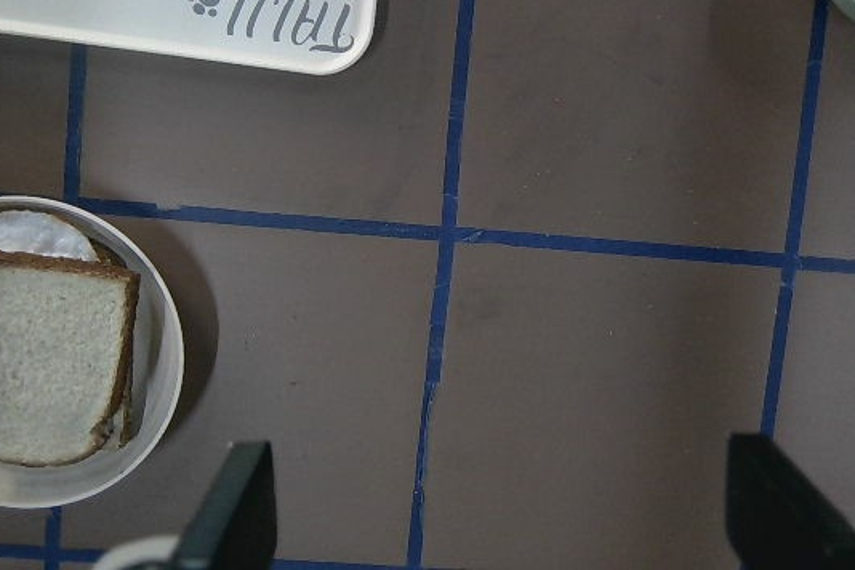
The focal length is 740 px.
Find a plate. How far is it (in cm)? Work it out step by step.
Location: (167, 364)
Edges: (54, 200), (54, 506)
Size in the image = 506 − 200 = 306 px
Real size ≈ 20.3 cm
Distance = focal length × real size ÷ size in the image = 740 × 20.3 ÷ 306 = 49.1 cm
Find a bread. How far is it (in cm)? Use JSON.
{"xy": [34, 354], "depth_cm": 45.5}
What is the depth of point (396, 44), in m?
0.486
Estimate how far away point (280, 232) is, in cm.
49.2
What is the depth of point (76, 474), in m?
0.491
